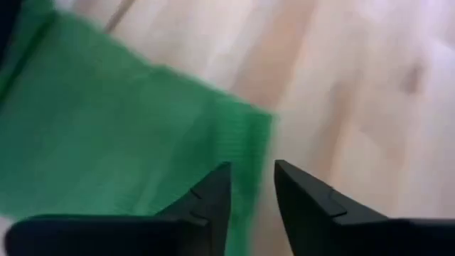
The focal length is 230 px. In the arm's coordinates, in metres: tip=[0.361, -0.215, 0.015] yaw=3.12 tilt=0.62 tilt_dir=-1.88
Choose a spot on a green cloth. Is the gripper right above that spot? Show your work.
Green cloth: pixel (119, 130)
Spot straight below the gripper: (241, 172)
Gap right in the image ≈ -0.064 m
Gap up in the image ≈ 0.021 m
Image right, in the arm's axes = (cos(yaw), sin(yaw)) = (cos(3.12), sin(3.12)) = (-1.000, 0.022)
Image up, in the arm's axes = (-sin(yaw), cos(yaw)) = (-0.022, -1.000)
Move = gap right × image right + gap up × image up = -0.064 × (-1.000, 0.022) + 0.021 × (-0.022, -1.000) = (0.064, -0.022) m
New position = tip + move = (0.361, -0.215) + (0.064, -0.022) = (0.425, -0.237) m
Length of the move = √(0.064² + (-0.022)²) = 0.068 m
Lined up (within 0.02 m)? 0.068 ≥ 0.02, so no
